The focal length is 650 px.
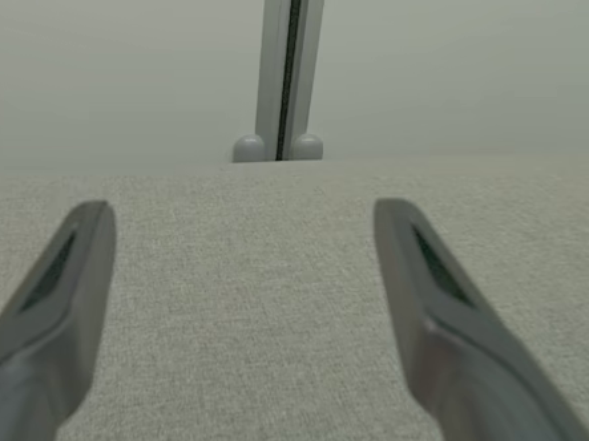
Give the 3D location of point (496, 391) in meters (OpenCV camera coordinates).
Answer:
(0.022, 0.018, 0.073)

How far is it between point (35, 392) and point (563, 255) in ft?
1.148

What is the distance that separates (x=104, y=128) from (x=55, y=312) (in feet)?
2.237

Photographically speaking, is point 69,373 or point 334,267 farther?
point 334,267

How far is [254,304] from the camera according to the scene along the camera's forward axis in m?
0.304

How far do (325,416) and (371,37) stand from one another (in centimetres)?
58.3

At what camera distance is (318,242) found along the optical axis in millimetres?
358

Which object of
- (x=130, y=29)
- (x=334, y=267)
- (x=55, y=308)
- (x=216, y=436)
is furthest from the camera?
(x=130, y=29)

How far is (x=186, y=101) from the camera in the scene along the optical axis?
0.735 meters

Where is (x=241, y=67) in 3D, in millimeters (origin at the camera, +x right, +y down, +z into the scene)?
(-59, -176, 731)

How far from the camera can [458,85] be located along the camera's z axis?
0.812 meters

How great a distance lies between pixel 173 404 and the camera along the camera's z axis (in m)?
0.249

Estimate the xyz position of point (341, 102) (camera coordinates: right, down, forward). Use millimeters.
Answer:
(58, -144, 787)

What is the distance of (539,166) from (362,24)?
32.4 centimetres

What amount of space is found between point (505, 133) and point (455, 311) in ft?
2.738

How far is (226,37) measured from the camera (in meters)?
0.708

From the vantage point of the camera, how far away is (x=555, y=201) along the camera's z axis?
0.441 metres

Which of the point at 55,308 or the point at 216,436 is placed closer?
the point at 55,308

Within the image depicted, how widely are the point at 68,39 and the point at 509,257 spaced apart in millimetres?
508

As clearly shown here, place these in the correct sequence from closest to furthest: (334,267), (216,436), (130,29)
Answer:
(216,436), (334,267), (130,29)

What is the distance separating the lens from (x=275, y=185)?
0.424 m

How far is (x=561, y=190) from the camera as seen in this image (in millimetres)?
460

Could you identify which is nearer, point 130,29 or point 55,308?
point 55,308
